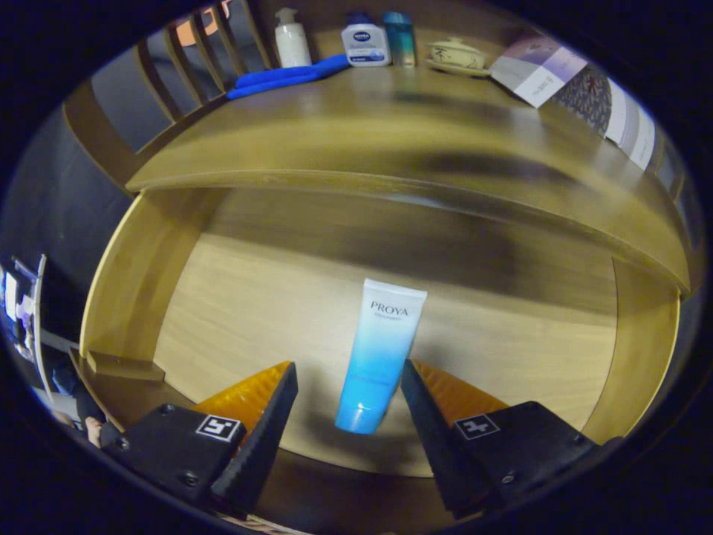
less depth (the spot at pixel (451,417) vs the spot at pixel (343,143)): the spot at pixel (451,417)
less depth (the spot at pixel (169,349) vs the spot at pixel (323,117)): the spot at pixel (323,117)
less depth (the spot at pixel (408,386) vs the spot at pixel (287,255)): the spot at pixel (408,386)
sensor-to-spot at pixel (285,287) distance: 0.20 meters
